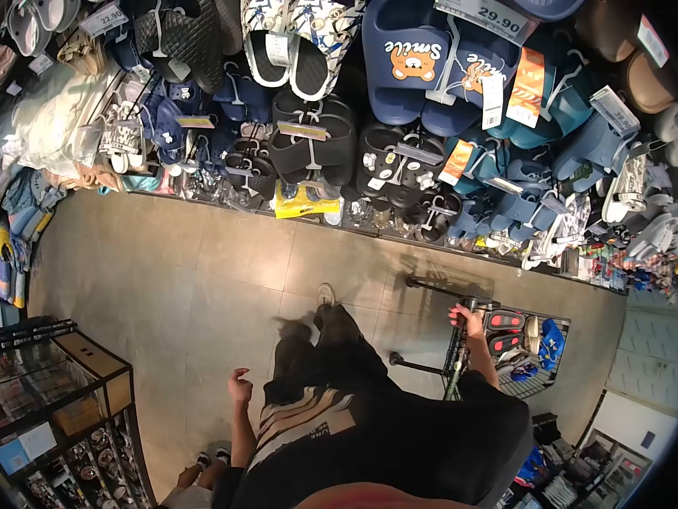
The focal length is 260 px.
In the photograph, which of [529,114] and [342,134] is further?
[342,134]

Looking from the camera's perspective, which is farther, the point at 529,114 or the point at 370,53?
the point at 529,114

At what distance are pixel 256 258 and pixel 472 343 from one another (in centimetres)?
130.5

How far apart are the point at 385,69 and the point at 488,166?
53.6 cm

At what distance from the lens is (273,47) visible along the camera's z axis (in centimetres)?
30.9

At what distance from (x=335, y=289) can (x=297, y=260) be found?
0.289 meters

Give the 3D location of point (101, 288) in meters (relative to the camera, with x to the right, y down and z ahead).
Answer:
(-2.037, 0.316, 1.534)

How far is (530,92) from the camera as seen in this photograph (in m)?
0.276

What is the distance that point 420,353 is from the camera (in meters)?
1.568

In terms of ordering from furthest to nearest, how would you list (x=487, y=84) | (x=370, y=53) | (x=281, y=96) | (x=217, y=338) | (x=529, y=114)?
(x=217, y=338) > (x=281, y=96) > (x=529, y=114) > (x=370, y=53) > (x=487, y=84)

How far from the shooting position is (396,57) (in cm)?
24.1

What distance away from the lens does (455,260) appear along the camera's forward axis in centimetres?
158.3

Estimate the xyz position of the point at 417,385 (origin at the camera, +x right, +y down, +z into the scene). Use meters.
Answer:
(0.565, 0.923, 1.611)

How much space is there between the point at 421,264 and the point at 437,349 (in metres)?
0.577

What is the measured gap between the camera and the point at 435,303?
62.02 inches

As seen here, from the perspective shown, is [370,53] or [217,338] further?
[217,338]

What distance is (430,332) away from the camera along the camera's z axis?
158.7 cm

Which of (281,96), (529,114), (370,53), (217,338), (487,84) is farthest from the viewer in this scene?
(217,338)

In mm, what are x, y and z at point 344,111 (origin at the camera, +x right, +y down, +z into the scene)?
(19, -350, 574)

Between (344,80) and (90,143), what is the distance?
0.889 meters

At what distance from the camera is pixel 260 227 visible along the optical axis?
5.049ft

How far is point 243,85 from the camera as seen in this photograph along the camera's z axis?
60.9cm

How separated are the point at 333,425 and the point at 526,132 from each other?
0.639m
